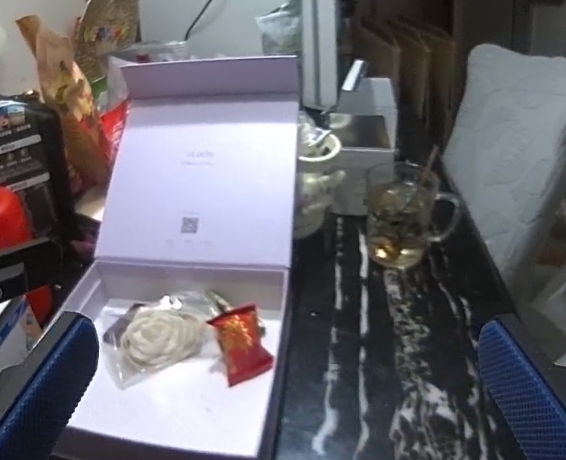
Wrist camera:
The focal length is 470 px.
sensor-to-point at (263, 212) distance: 50 cm
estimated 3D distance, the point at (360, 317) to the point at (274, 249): 12 cm
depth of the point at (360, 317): 49 cm
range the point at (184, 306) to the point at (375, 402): 22 cm
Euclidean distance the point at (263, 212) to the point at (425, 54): 83 cm
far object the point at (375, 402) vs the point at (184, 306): the point at (184, 306)
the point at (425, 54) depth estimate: 110 cm
